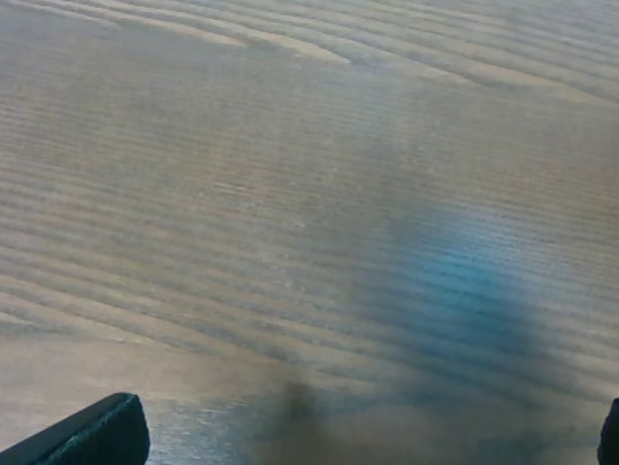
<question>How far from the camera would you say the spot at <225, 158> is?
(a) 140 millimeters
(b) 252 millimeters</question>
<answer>b</answer>
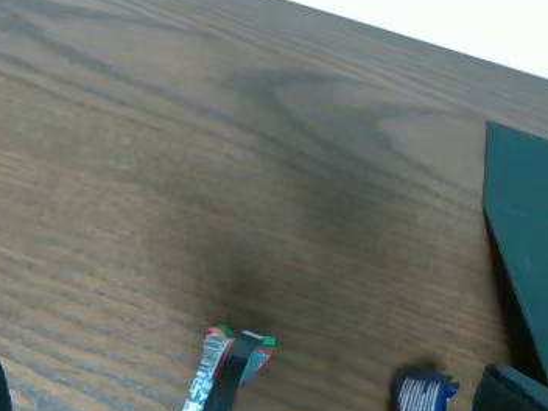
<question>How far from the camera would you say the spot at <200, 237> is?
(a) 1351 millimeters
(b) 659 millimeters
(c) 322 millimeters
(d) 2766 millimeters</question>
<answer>c</answer>
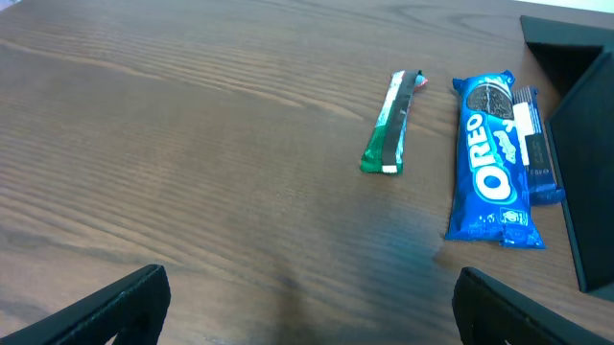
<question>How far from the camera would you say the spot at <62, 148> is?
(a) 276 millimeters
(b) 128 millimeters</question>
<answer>a</answer>
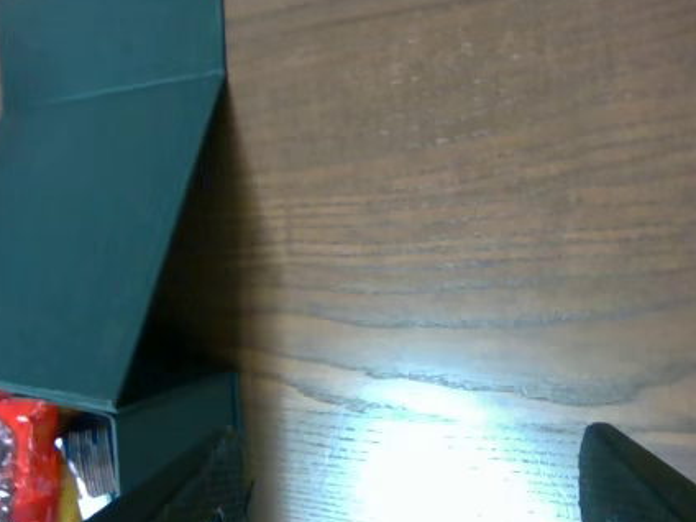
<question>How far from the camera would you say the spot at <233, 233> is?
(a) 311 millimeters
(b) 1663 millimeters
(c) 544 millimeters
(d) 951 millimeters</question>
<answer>a</answer>
